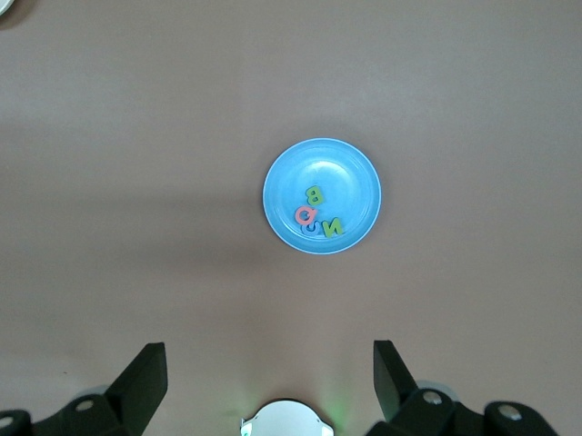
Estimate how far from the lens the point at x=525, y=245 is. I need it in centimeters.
Estimated at 61.8 cm.
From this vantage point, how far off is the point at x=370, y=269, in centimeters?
63.9 cm.
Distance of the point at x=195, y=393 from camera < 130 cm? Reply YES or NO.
YES
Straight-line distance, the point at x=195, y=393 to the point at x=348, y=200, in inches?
19.7 in
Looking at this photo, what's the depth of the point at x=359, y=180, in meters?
About 0.598 m.
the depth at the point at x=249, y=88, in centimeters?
Around 57.8 cm.
